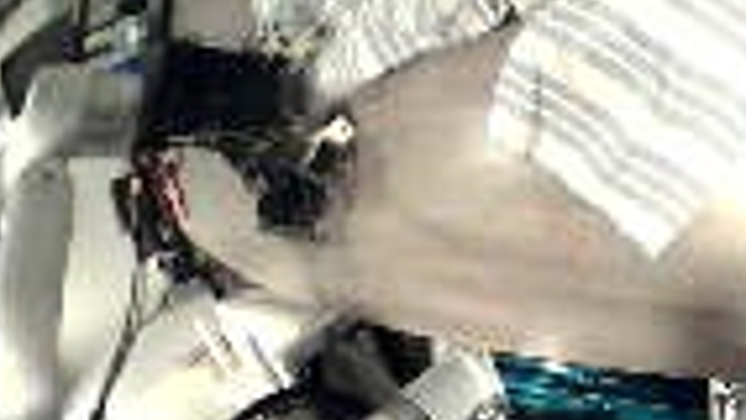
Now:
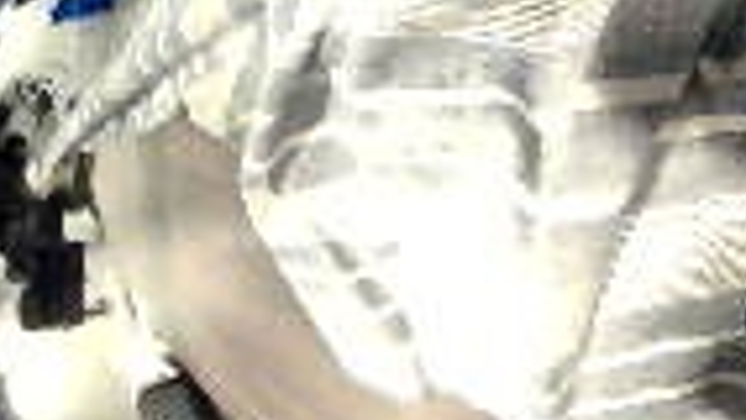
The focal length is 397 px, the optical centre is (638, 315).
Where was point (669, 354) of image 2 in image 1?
out of view
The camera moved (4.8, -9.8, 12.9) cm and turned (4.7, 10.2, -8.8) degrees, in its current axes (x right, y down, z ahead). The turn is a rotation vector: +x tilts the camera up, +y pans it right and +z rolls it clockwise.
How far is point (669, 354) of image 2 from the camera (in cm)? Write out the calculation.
Match in image 1: out of view, so can't triangulate
Depth ≈ 10.8 cm
